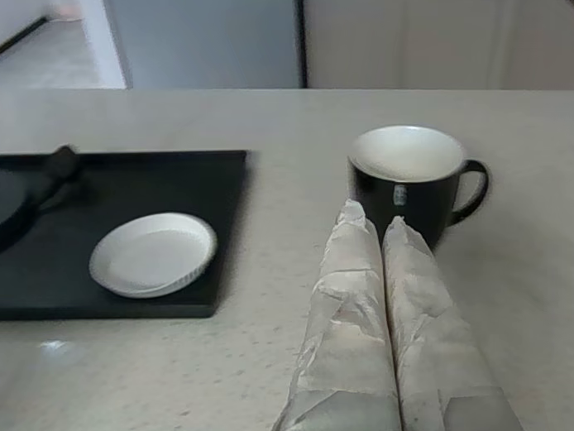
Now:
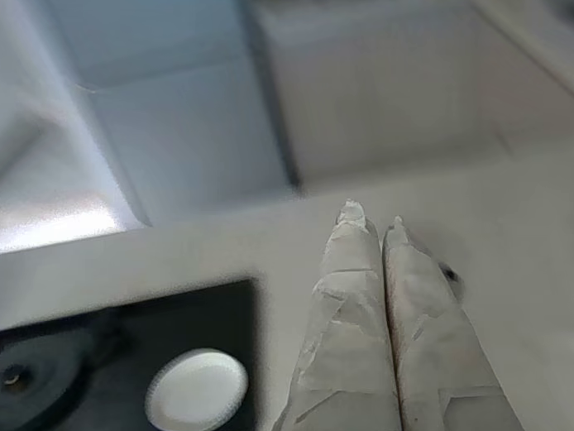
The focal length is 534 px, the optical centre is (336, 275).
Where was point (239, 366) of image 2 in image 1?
[210, 234]
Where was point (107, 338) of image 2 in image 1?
[60, 183]
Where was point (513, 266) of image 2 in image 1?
[544, 192]
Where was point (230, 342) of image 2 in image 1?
[206, 210]
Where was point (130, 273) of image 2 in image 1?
[105, 127]
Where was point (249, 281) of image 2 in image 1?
[243, 154]
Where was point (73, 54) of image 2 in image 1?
out of view
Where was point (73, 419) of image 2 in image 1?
[2, 257]
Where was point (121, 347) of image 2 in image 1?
[77, 196]
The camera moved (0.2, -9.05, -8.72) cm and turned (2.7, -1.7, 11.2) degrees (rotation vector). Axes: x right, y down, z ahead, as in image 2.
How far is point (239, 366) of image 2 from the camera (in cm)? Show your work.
In image 1: (210, 234)
Lens distortion: small
Corrected for the turn = (210, 234) rotated by (-2.7, 1.7, -11.2) degrees = (224, 283)
Disparity in y = 283 - 366 = -83 px
Pixels from centre = 283 - 275 = 8 px
Depth = (focal length * move down - pixels from centre * move ahead) / disparity = (534 * (-9.05) - 8 * (-8.72)) / (-83) = (-4832.7 - (-69.76)) / (-83) = -4762.94 / (-83) = 57.4 cm
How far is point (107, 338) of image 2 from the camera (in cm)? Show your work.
In image 1: (60, 183)
Lens distortion: small
Corrected for the turn = (60, 183) rotated by (-2.7, 1.7, -11.2) degrees = (71, 262)
Disparity in y = 262 - 338 = -76 px
Pixels from centre = 262 - 275 = -13 px
Depth = (focal length * move down - pixels from centre * move ahead) / disparity = (534 * (-9.05) - (-13) * (-8.72)) / (-76) = (-4832.7 - 113.36) / (-76) = -4946.06 / (-76) = 65.1 cm
